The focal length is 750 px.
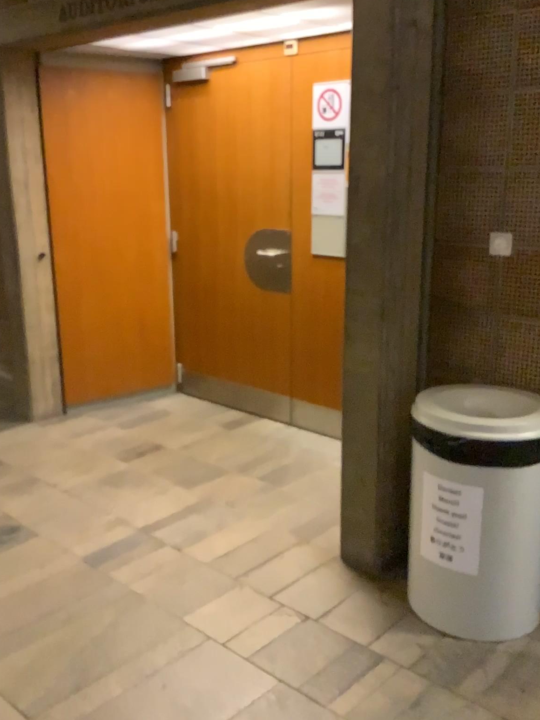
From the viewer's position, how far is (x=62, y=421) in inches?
176

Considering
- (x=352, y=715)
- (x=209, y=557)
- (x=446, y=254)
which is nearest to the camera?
(x=352, y=715)

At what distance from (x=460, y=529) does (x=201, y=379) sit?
8.92ft

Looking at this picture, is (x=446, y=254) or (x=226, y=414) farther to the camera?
(x=226, y=414)

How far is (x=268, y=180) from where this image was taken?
13.7ft

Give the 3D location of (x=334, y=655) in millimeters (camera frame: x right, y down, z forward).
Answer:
(200, 914, 2356)

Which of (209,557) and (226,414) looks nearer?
(209,557)

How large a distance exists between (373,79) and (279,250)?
182 centimetres

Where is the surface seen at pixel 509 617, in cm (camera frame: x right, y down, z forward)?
(76, 82, 244)

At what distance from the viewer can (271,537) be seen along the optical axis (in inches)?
122

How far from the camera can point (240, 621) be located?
8.29 feet

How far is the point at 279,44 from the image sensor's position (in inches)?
153

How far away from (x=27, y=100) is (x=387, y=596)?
3225 millimetres

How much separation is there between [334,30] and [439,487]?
7.41 ft

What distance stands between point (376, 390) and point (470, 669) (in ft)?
3.11

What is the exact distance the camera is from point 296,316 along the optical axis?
4.21m

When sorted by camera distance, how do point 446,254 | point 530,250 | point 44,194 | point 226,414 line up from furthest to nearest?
point 226,414
point 44,194
point 446,254
point 530,250

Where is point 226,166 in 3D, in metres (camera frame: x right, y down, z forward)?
(-0.25, -1.13, 4.35)

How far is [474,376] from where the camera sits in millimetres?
2780

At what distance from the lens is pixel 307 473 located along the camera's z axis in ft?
12.3

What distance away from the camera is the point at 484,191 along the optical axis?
2.60 m

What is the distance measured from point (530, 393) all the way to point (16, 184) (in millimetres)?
3044

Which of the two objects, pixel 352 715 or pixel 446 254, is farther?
pixel 446 254
